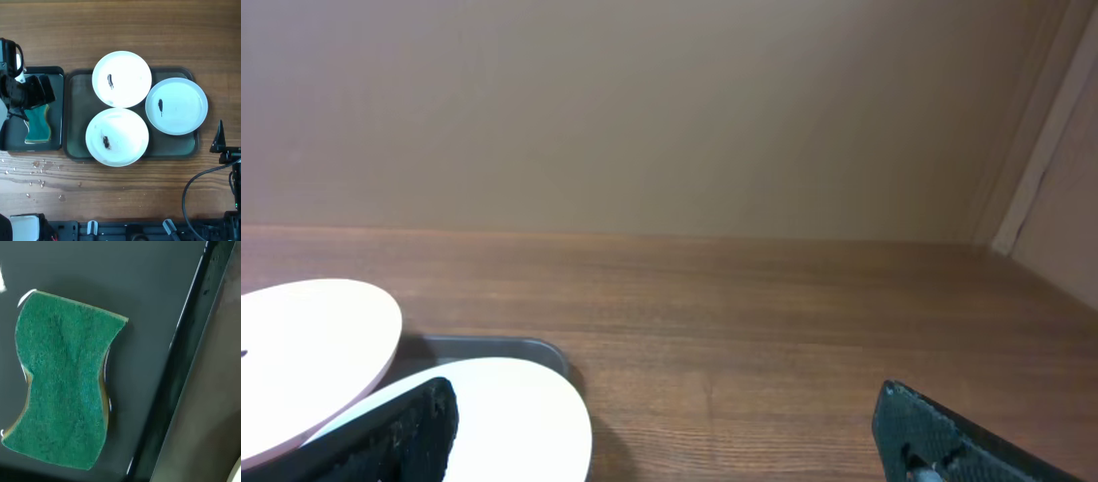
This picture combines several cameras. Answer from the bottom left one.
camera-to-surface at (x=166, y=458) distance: 0.27m
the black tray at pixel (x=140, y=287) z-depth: 0.24m
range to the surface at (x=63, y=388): 0.22m
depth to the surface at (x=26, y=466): 0.25m
